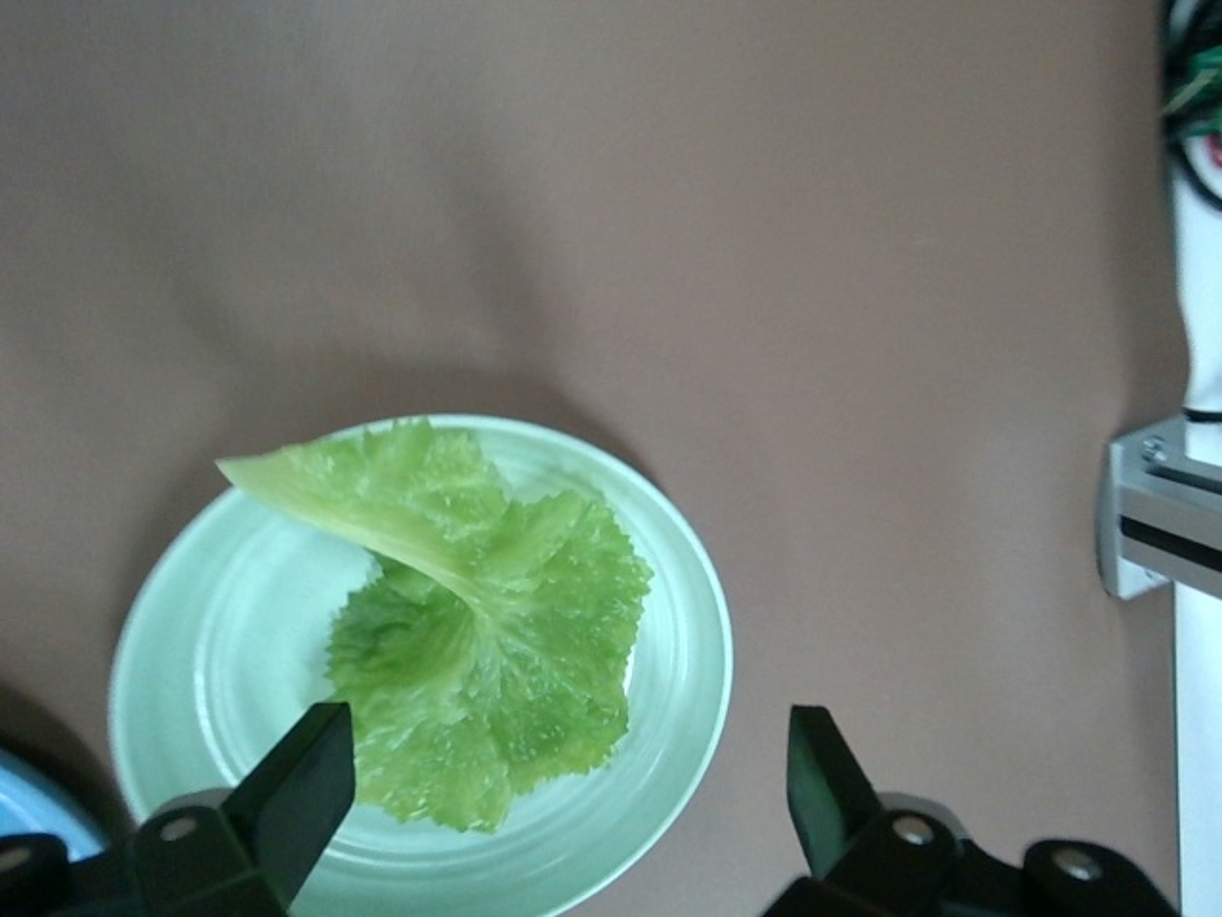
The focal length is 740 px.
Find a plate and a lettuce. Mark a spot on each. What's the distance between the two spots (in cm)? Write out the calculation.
Plate: at (222, 644), depth ≈ 23.1 cm
Lettuce: at (478, 658), depth ≈ 23.8 cm
Offset in the image plane ≈ 8.0 cm
Depth offset = 23.8 − 23.1 = 0.7 cm
Total distance = √(offset in the image plane² + depth offset²) = √(8.0² + 0.7²) = 8.0 cm
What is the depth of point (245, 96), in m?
0.208
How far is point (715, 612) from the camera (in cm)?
25.8
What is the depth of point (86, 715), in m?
0.239
